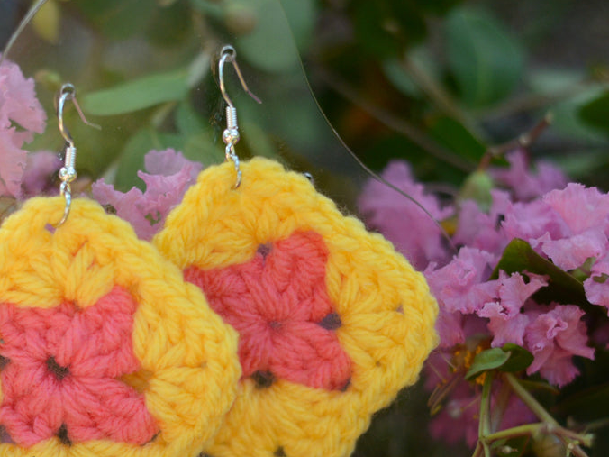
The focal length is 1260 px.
Report the depth value at the crochet earring at pixel 68,361. In cm, please. No need to be exact. Return JSON.
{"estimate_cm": 22}
Next, the distance between the crochet earring at pixel 68,361 and the earring loop at pixel 71,147. In cm, please. No need to be exact. Return JSON.
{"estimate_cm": 4}
